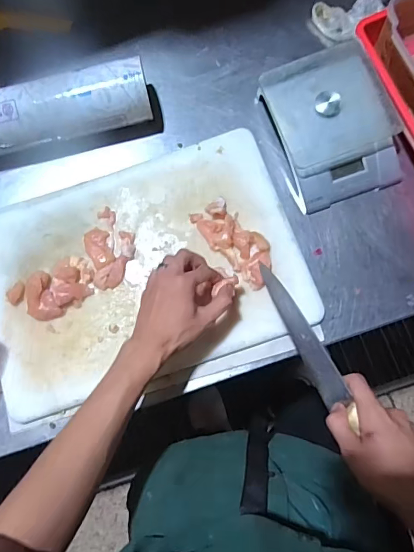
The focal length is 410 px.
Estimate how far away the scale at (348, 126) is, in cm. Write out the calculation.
Edge pixels: (307, 55), (358, 194)
True size ≈ 20.4 cm
Size in pixels = sqrt((358 - 307)^2 + (194 - 55)^2) = 148 px
Distance from the camera = focal length * true size / size in pixels = 410 * 20.4 / 148 = 56.5 cm
